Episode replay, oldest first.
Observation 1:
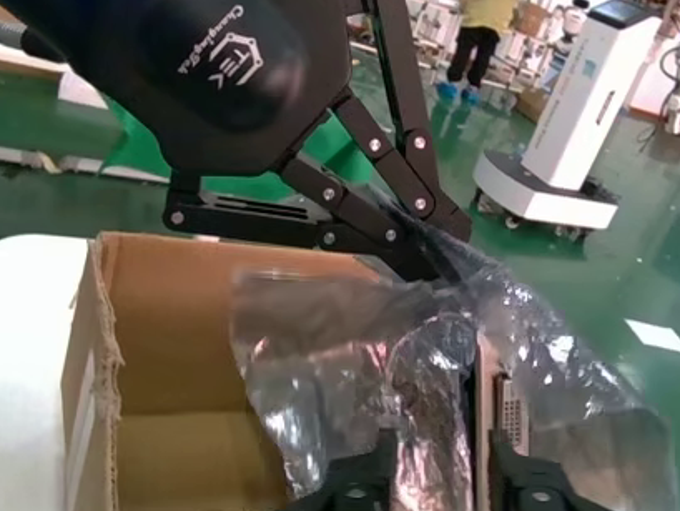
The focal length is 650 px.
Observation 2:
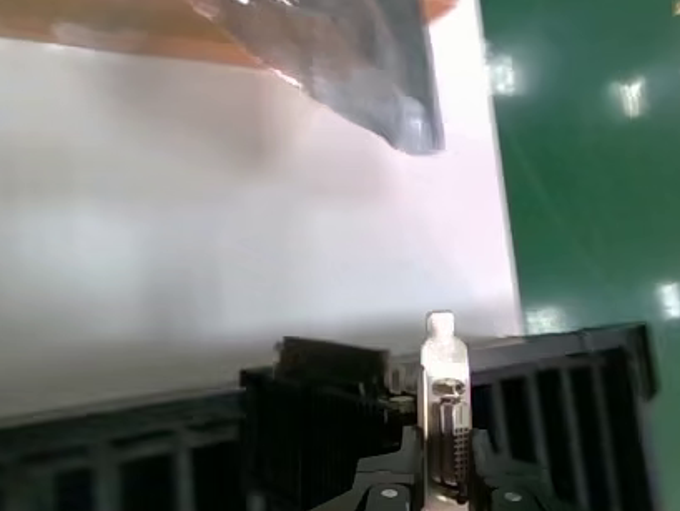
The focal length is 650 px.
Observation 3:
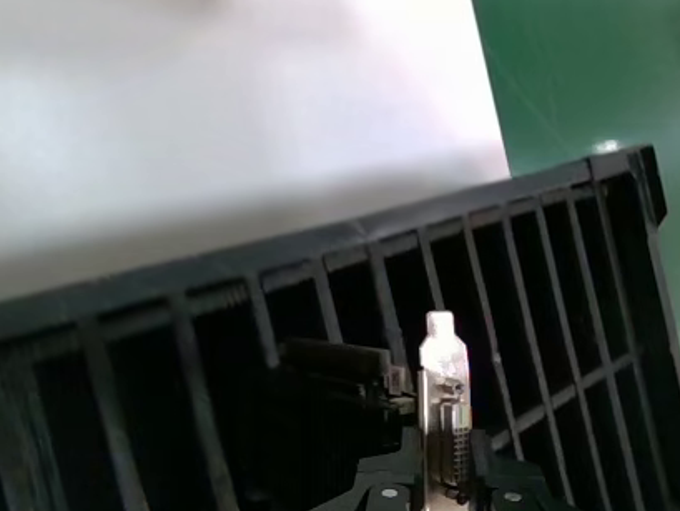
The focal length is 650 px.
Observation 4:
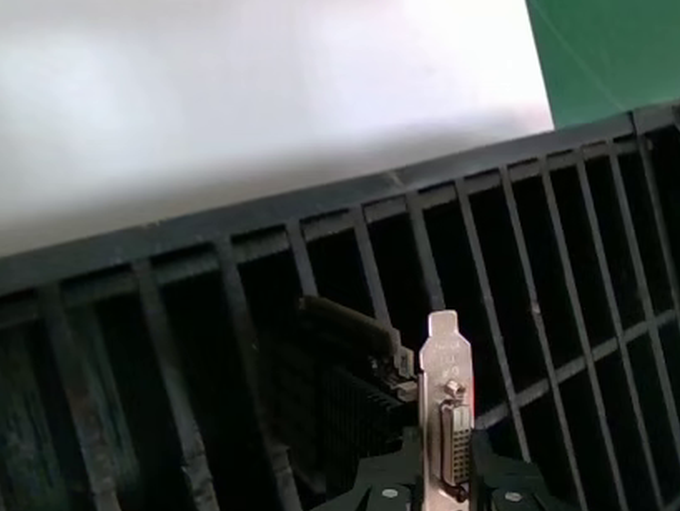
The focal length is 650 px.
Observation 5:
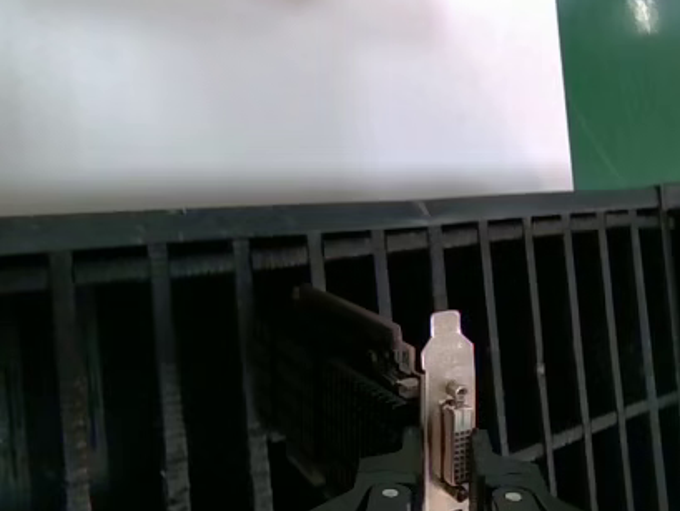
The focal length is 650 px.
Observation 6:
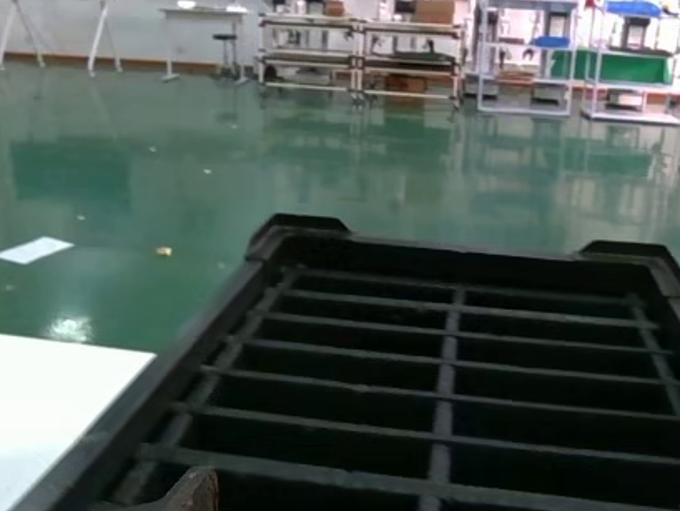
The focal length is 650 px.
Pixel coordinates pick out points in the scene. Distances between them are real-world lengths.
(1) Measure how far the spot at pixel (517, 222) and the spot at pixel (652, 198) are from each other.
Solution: 3.6 ft
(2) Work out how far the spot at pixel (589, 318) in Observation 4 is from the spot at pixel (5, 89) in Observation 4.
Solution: 1.4 ft
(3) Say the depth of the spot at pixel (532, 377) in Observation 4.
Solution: 1.4 ft
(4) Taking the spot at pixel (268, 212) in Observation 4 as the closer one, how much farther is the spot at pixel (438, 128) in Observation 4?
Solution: 0.8 ft
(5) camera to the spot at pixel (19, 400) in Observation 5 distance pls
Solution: 1.2 ft
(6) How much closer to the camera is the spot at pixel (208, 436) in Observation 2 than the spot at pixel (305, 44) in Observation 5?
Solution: 0.3 ft
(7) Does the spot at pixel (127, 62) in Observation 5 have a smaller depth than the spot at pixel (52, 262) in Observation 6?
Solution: yep
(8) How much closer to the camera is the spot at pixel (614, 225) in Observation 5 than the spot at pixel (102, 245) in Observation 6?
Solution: 7.9 ft
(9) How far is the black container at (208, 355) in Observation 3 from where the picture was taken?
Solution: 1.1 ft
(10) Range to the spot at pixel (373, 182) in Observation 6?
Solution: 12.3 ft
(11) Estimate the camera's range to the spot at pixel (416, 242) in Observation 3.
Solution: 1.3 ft
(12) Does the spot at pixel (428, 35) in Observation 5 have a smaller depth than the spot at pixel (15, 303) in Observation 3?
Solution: nope
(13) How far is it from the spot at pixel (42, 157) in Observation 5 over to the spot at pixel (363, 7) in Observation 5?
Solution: 0.9 ft
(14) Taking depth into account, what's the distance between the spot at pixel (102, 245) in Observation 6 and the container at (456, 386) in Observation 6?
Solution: 8.8 ft
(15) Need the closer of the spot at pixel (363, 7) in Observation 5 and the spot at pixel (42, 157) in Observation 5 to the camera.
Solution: the spot at pixel (42, 157) in Observation 5
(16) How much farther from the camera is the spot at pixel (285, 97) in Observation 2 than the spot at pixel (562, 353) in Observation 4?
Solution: 0.4 ft
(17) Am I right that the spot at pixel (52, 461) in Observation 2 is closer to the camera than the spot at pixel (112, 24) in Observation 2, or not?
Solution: yep
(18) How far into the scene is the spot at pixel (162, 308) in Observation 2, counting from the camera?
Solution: 1.6 ft
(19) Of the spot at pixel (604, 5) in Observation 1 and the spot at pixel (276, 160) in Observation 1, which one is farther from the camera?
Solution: the spot at pixel (604, 5) in Observation 1
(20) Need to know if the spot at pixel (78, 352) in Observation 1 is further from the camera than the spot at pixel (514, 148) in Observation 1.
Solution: nope
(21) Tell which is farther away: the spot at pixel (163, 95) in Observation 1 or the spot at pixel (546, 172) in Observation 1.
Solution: the spot at pixel (546, 172) in Observation 1
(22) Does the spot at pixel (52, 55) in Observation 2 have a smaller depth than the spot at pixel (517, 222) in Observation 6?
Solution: yep
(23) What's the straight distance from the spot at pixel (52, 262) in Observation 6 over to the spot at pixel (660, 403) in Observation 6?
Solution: 8.7 ft
